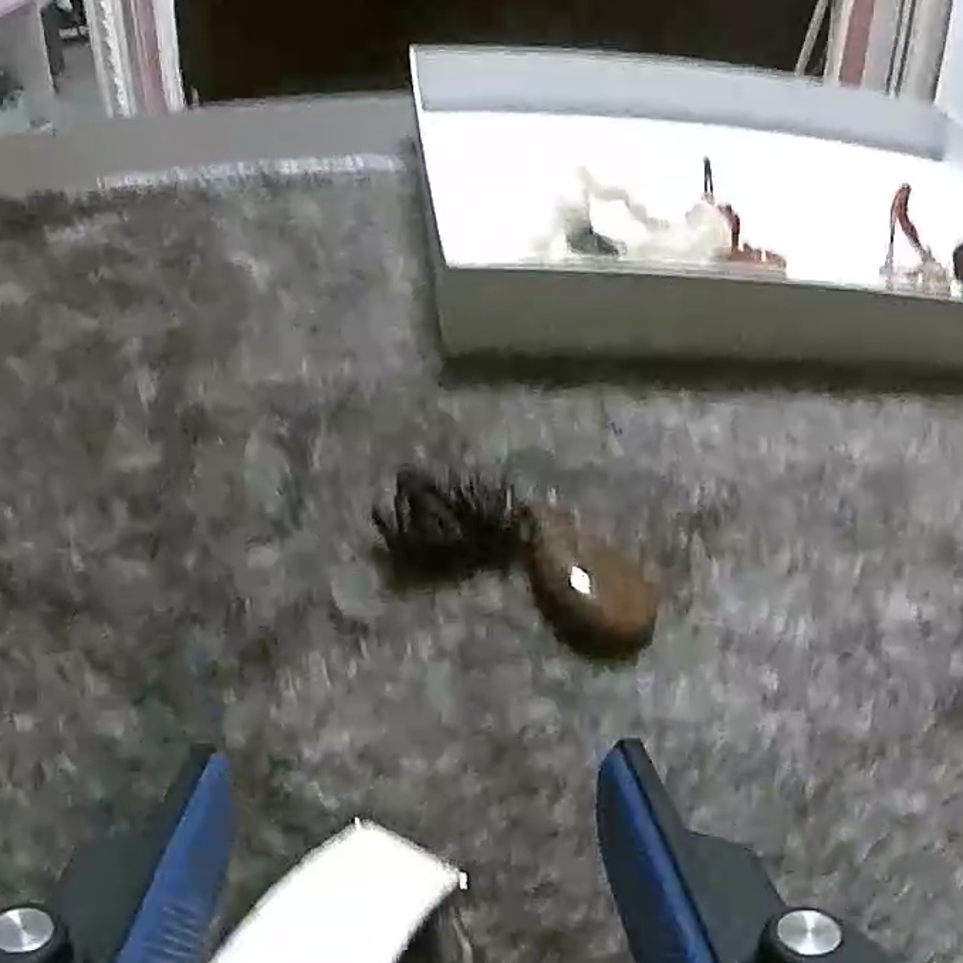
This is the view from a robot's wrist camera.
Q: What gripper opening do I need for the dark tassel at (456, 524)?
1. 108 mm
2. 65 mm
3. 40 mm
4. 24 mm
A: 4
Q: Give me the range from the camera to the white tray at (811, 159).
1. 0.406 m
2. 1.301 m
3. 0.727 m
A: 1
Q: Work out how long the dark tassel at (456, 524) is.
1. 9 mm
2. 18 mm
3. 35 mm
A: 3
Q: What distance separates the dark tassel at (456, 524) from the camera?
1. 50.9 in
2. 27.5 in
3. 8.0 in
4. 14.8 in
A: 3
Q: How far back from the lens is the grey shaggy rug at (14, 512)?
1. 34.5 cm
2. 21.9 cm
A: 2
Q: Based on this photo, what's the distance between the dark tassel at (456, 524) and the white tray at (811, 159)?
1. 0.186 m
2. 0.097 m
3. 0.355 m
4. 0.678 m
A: 3
